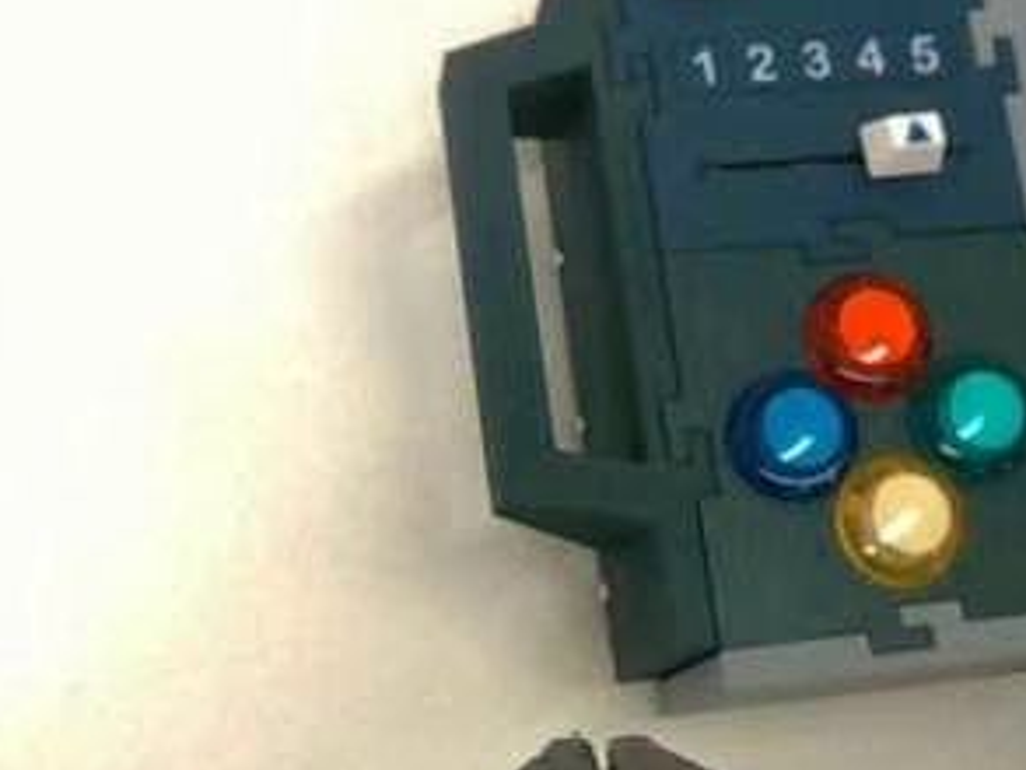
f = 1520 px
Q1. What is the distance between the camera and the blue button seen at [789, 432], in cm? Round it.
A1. From the lens, the blue button seen at [789, 432] is about 36 cm away.

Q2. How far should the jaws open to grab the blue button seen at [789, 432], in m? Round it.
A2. Measured across, the blue button seen at [789, 432] comes to 0.03 m.

